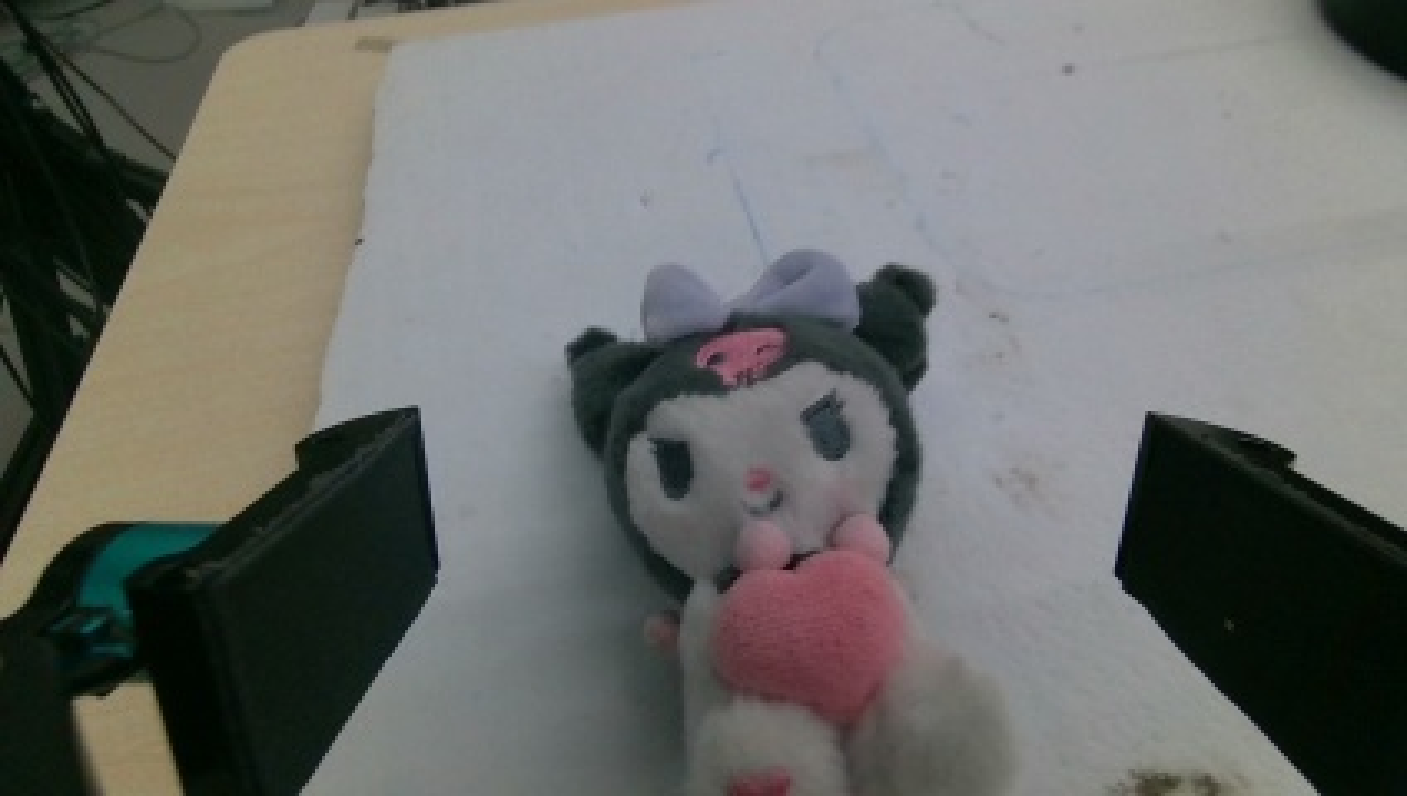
Looking at the gripper camera image, is the pink heart wider than 12 millimeters?
A: Yes B: No
=> A
how far and which way, in camera directions (left/right, up/down, forward/back), is the pink heart @ (808, 635) from the plush toy @ (744, 419)?
A: right by 8 millimeters, up by 31 millimeters and back by 24 millimeters B: right by 8 millimeters, down by 31 millimeters and back by 24 millimeters
=> B
